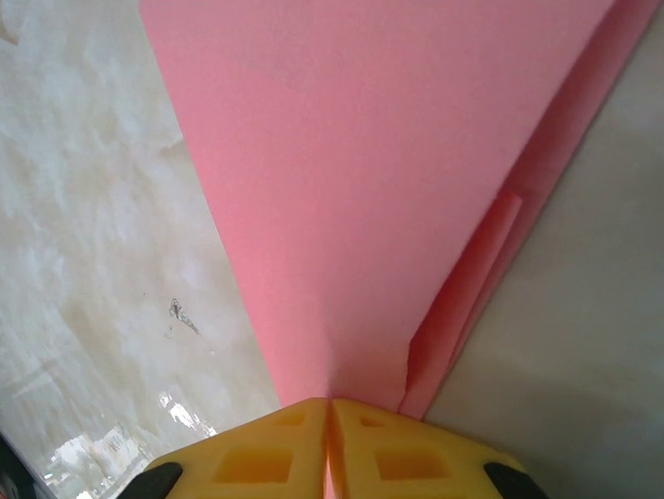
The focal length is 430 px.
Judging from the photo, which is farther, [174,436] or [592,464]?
[174,436]

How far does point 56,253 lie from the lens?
0.523 ft

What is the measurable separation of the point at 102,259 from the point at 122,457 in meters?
0.092

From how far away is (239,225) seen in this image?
90 millimetres

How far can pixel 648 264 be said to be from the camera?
50mm

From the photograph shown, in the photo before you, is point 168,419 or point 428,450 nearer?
point 428,450

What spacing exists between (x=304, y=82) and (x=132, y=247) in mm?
80

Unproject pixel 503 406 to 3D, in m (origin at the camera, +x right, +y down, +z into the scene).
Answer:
(0.027, 0.025, 0.066)

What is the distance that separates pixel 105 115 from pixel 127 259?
0.041m

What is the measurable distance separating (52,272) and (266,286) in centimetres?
12.4

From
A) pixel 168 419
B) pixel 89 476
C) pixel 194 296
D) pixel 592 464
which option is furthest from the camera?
pixel 89 476

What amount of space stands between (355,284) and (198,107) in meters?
0.050

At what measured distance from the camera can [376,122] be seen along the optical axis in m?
0.064

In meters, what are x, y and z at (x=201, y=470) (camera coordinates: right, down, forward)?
(-0.019, 0.032, 0.061)

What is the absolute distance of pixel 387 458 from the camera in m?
0.068

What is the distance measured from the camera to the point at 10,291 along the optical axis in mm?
208

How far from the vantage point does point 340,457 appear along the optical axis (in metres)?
0.071

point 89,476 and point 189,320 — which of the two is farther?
point 89,476

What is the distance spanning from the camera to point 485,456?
65mm

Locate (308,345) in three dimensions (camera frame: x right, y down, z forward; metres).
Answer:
(-0.005, 0.019, 0.086)

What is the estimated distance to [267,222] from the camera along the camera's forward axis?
8.5 cm

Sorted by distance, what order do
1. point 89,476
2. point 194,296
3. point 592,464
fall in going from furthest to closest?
point 89,476
point 194,296
point 592,464

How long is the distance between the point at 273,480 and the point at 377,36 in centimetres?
7.1
